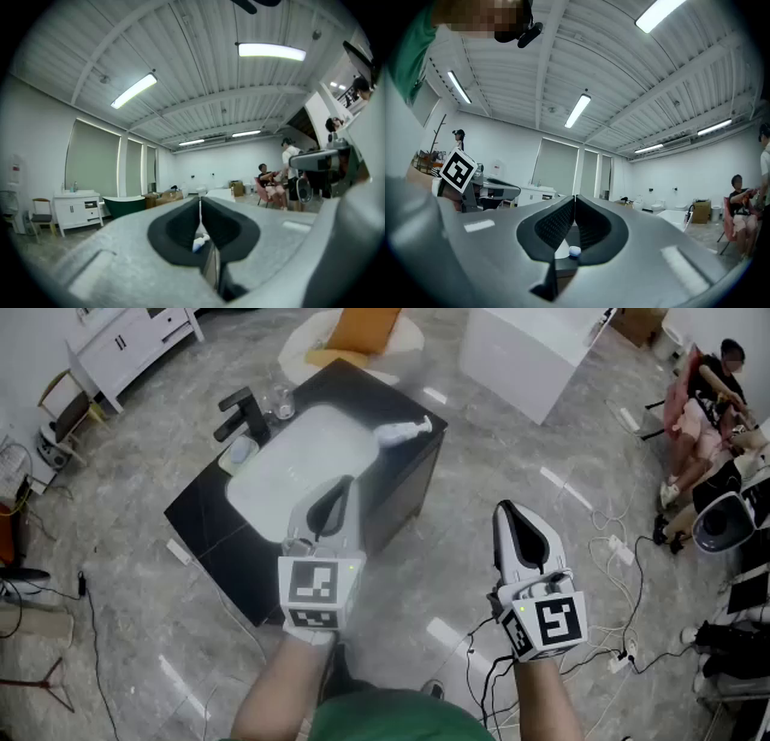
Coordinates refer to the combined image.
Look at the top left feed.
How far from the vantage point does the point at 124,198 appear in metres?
1.889

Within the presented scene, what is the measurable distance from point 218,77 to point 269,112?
2.351m

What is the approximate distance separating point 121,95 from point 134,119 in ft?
4.127

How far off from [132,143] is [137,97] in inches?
79.54

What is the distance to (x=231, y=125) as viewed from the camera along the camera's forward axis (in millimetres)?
3191

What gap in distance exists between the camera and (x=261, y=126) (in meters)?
3.048

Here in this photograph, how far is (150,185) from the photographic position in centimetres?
345.7

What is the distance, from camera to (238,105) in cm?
222.0

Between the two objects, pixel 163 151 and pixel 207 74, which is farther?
pixel 163 151

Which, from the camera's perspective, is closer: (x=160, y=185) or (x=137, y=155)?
(x=137, y=155)

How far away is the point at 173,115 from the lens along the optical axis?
2499mm

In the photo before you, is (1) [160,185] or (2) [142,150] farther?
(1) [160,185]

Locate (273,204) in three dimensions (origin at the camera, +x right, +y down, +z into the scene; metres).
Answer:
(2.094, 1.437, 1.843)

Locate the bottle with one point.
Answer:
[201,241]

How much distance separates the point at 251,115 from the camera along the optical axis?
2.742 m

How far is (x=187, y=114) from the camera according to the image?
8.159 feet

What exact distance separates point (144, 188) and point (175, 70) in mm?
3629

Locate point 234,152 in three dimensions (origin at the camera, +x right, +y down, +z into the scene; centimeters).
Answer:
(188.0, -0.1, 437.9)
